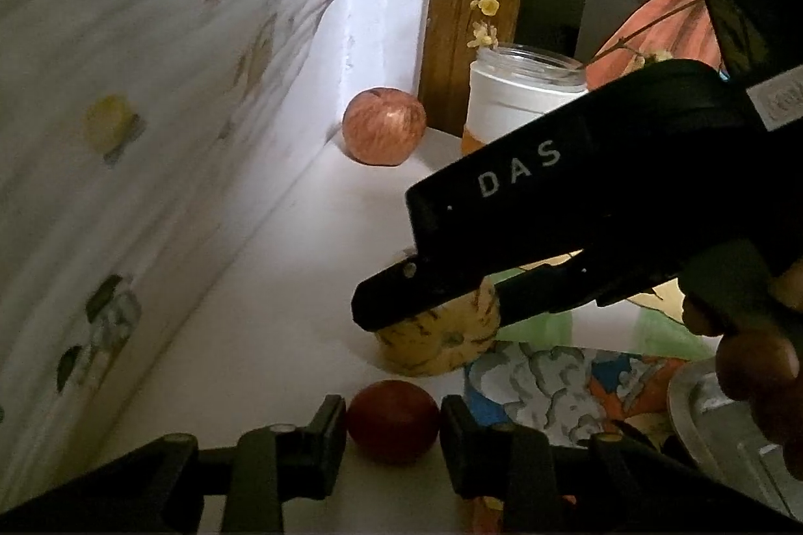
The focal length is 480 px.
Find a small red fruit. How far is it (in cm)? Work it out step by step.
Location: (393, 423)
Endpoints: (383, 465), (401, 380)
Apparent size = sqrt((401 - 383)^2 + (465 - 380)^2) = 87 px
Physical size: about 3.0 cm
Distance = focal length * physical size / apparent size = 480 * 3.0 / 87 = 16.6 cm
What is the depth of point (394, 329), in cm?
17.8
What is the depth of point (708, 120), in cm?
7.8
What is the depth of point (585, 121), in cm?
9.3
